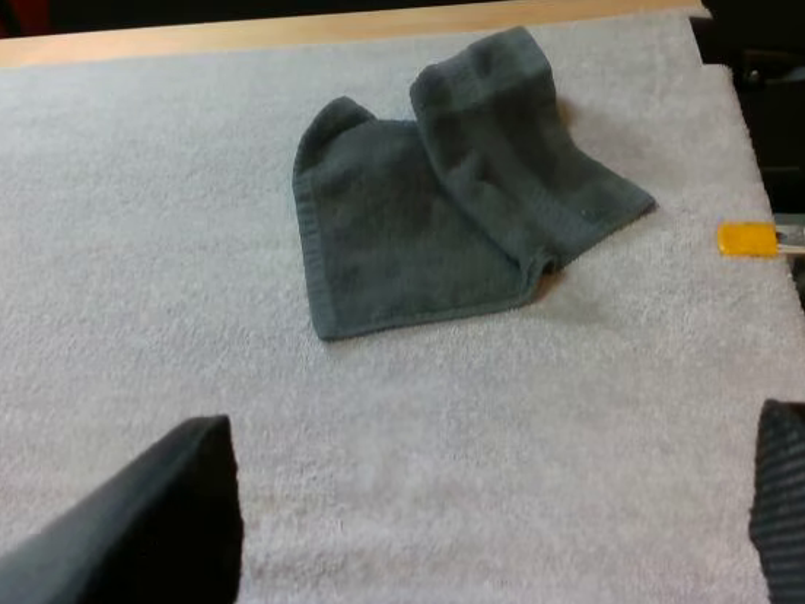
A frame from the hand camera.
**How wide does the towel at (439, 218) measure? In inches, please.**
7.8 in or so.

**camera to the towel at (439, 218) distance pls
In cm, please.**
The towel at (439, 218) sits about 57.2 cm away.

